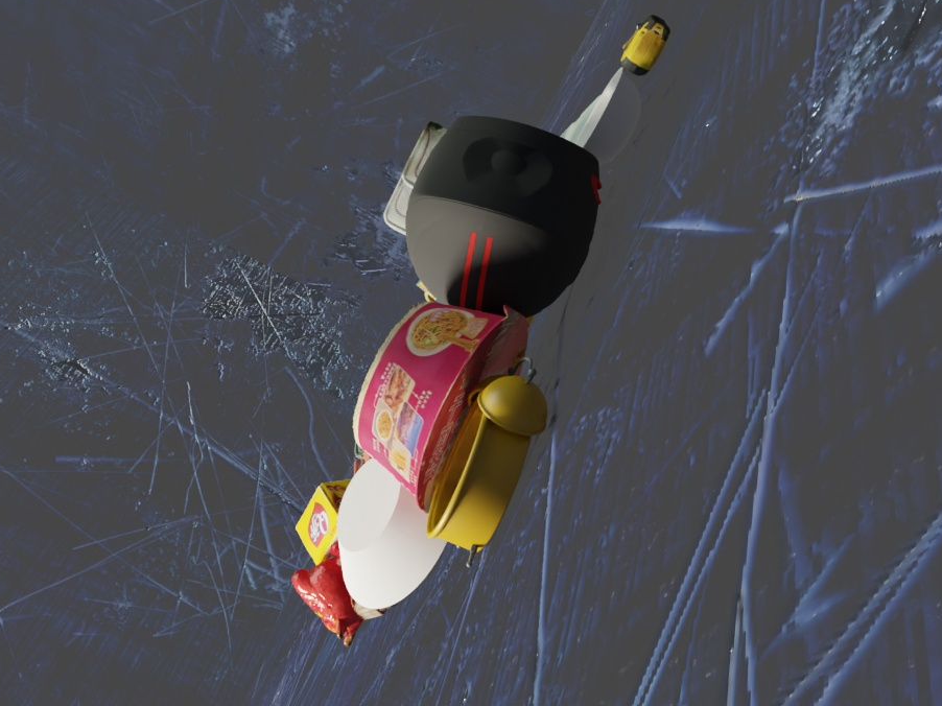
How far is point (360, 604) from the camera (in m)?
0.921
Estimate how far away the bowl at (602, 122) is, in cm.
97.2
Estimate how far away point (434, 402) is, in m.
0.753
